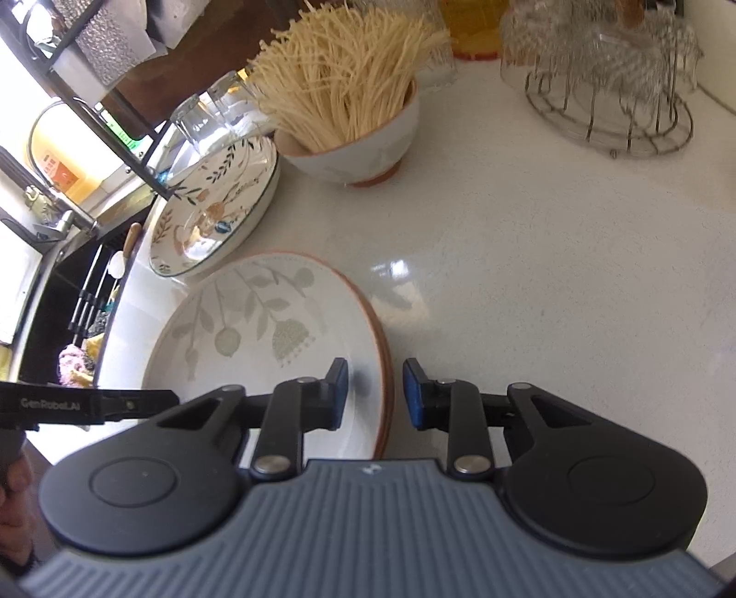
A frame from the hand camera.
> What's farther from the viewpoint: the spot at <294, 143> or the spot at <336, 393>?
Given the spot at <294, 143> and the spot at <336, 393>, the farther one from the lens is the spot at <294, 143>.
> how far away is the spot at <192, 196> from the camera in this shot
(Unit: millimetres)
The estimated depth of the spot at <192, 196> from the camera is 370 millimetres.
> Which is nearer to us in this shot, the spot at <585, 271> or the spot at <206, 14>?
In the comparison between the spot at <585, 271> and the spot at <206, 14>, the closer to the camera is the spot at <585, 271>.
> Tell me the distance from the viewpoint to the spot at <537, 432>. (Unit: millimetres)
The spot at <537, 432> has a depth from the camera of 63 millimetres.
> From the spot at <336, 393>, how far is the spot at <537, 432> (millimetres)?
The distance separating the spot at <336, 393> and the spot at <537, 432> is roughly 63 millimetres.
